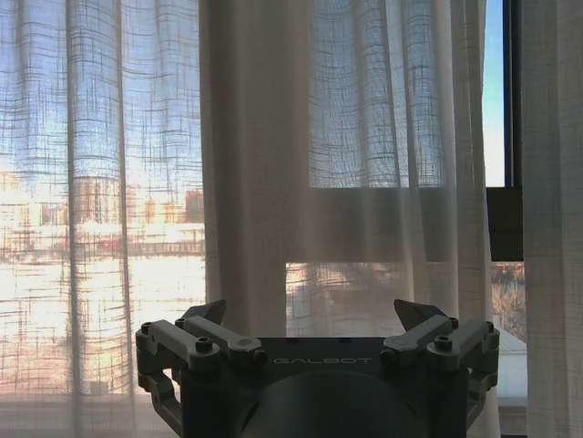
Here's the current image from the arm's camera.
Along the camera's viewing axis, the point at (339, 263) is 7.68 m out.
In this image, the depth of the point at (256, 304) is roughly 7.50 m.
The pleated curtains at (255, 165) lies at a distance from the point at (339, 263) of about 2.75 m.
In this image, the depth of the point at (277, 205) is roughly 7.70 m.
